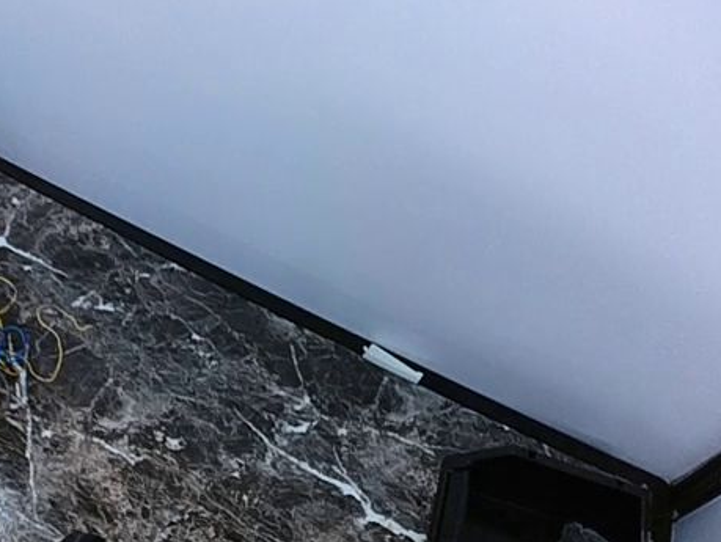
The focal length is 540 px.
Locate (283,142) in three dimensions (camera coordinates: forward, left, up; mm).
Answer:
(448, 65, 110)

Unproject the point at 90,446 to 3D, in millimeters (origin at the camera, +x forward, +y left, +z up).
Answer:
(379, 217, -140)

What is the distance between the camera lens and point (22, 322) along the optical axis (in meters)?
0.437

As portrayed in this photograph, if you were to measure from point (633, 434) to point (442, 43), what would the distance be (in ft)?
1.406

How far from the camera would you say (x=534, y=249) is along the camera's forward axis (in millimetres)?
423

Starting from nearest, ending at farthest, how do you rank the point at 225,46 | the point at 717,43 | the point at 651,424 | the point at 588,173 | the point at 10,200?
1. the point at 717,43
2. the point at 588,173
3. the point at 225,46
4. the point at 651,424
5. the point at 10,200

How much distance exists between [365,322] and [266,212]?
0.487ft

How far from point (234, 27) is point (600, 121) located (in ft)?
0.939

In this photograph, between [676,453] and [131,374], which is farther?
[676,453]

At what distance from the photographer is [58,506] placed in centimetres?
33.7

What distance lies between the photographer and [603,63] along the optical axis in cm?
31.7

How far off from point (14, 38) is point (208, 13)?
0.273 m

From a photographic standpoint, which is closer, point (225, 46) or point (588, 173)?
point (588, 173)

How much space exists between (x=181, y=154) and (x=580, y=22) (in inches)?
14.65

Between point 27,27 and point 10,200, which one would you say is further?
point 10,200

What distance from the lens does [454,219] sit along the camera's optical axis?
0.435 meters

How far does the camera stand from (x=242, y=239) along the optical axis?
21.05 inches

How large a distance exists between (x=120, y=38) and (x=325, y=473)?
430mm

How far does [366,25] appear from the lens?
0.361m

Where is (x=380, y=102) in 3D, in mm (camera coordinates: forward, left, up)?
(396, -16, 127)

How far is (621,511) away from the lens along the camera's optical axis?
397mm

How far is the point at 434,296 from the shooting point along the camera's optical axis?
19.31 inches

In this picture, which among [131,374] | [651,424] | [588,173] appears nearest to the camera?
[588,173]
